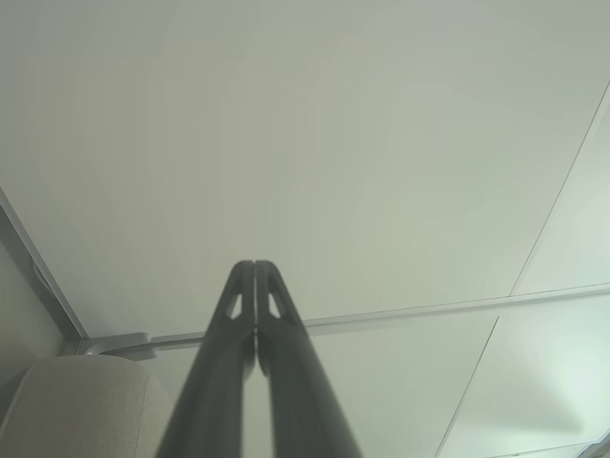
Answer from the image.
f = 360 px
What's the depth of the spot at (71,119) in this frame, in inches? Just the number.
21.7

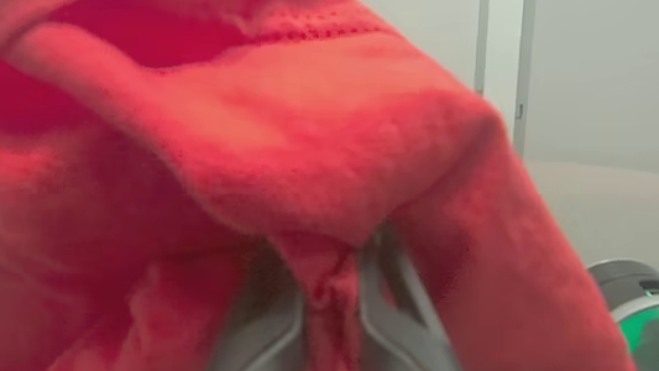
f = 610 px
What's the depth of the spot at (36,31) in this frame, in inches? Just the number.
3.0

